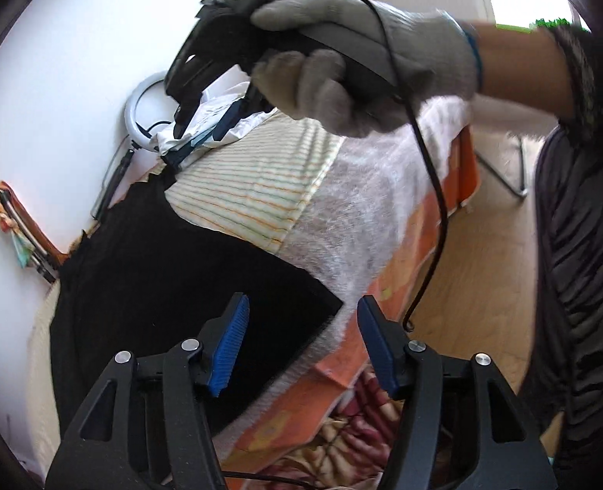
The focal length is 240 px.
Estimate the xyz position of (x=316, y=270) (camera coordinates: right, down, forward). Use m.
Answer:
(0.009, 0.016, 0.147)

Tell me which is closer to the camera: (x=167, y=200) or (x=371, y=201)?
(x=371, y=201)

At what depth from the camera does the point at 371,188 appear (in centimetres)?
18.1

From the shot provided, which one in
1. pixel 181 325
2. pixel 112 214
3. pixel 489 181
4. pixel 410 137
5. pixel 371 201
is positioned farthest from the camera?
pixel 489 181

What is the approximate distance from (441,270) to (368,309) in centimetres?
49.9

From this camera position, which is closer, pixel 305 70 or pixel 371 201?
pixel 305 70

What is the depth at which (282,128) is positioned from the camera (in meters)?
0.32

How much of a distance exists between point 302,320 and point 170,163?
332 millimetres

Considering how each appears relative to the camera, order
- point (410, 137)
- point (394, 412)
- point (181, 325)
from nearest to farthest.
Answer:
point (181, 325)
point (410, 137)
point (394, 412)

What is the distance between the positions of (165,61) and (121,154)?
29.3 cm

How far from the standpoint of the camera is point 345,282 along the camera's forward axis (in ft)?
0.49

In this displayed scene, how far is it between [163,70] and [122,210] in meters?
0.43

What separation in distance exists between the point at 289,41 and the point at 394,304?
33.2 cm

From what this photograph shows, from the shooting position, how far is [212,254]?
17.3 cm

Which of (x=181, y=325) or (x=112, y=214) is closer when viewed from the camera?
(x=181, y=325)

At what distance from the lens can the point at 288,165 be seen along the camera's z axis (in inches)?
9.39

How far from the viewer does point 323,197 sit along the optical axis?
185mm

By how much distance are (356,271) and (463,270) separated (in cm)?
48.1

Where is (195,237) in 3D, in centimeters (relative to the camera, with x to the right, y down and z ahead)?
(-9.5, -0.6, 19.8)

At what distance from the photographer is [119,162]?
0.47 m

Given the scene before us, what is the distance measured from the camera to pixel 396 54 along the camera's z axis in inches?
3.21

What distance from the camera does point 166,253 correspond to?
0.662 ft

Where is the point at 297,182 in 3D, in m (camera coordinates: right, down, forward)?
(-0.003, -0.056, 0.211)
